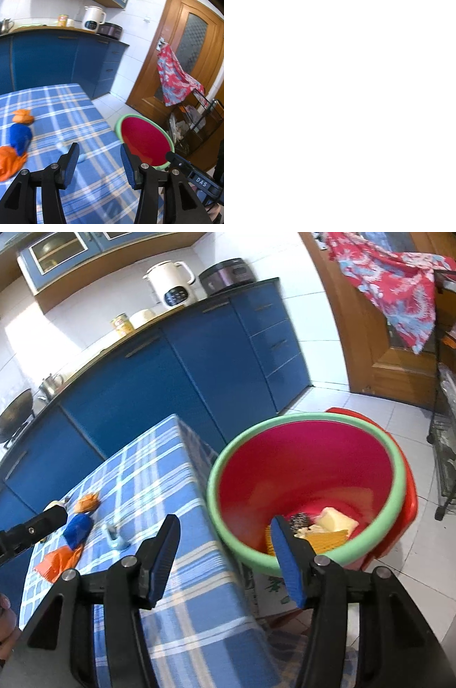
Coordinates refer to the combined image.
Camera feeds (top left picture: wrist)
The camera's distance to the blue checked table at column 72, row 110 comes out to 30.6 cm.
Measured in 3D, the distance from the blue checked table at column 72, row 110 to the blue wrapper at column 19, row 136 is 17.7 cm.
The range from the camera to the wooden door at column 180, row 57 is 88.3 cm.
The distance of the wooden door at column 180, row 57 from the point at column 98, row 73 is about 95.7 cm.
